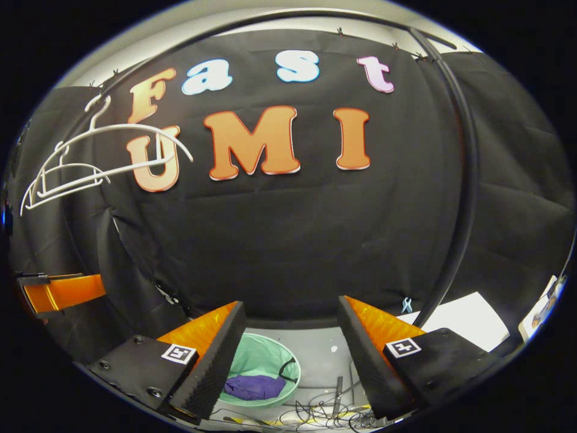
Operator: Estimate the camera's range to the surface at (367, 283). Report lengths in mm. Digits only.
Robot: 973
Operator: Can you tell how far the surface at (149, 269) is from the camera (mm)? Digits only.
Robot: 908
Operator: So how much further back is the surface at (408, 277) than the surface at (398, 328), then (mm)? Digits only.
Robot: 881
